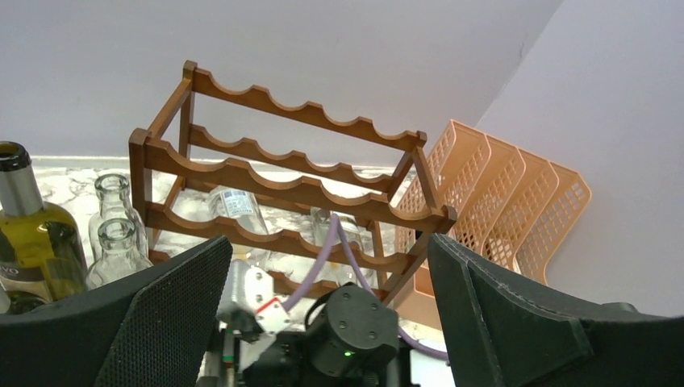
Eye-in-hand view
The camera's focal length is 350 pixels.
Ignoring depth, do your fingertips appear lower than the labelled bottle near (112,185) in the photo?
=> yes
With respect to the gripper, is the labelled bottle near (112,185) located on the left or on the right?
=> left
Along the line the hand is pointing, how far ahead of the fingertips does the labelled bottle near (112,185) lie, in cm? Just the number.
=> 15
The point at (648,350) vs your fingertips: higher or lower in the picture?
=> lower
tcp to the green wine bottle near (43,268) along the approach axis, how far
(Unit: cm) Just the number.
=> 10
